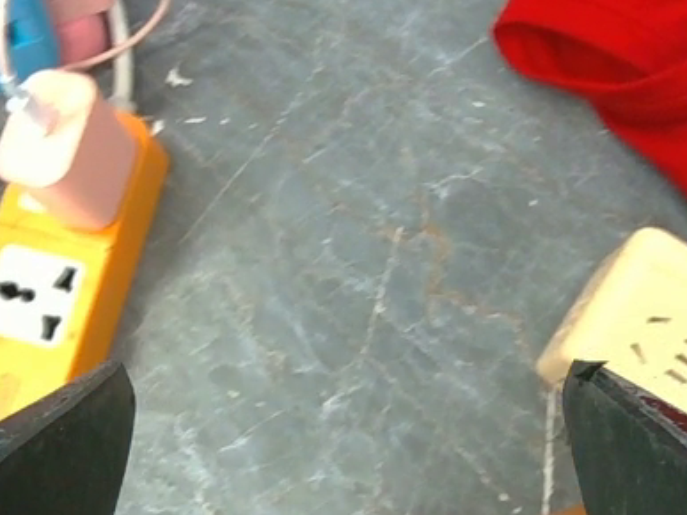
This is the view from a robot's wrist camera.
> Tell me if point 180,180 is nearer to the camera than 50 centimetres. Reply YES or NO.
YES
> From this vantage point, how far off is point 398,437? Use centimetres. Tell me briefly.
Along the camera's viewing axis, point 398,437 is 30.2 centimetres out.
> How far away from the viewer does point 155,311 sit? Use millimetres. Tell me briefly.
Point 155,311 has a depth from the camera of 319 millimetres.
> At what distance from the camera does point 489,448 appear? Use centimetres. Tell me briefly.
Seen from the camera, point 489,448 lies at a depth of 29.9 centimetres.
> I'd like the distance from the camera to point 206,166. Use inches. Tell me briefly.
Point 206,166 is at a depth of 13.2 inches.
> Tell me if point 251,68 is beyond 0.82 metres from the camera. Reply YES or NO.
NO
